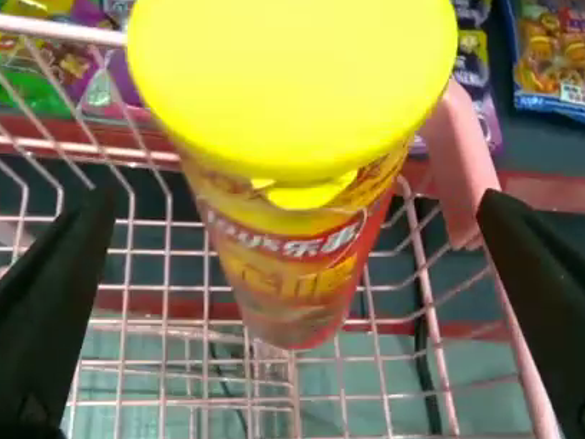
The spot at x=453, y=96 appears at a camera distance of 21.4 centimetres.
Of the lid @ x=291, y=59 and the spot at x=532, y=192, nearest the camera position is the lid @ x=291, y=59.
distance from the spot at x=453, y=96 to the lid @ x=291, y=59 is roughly 13.9 centimetres
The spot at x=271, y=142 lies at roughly 9.2 centimetres from the camera.
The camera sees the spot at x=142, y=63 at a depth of 9.7 centimetres.
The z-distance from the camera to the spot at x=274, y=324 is 21.0 centimetres.
